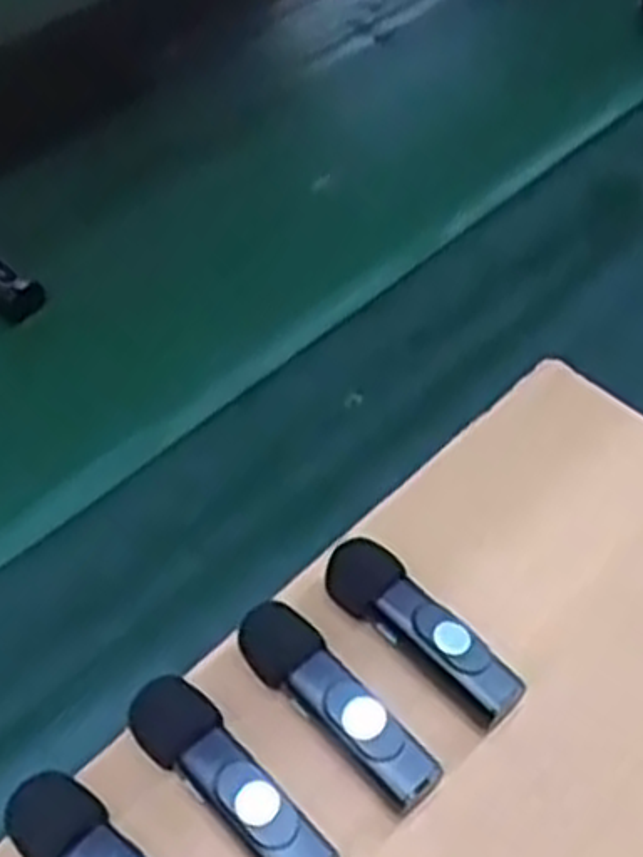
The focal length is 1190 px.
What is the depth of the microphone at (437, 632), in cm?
32.3
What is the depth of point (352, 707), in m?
0.30
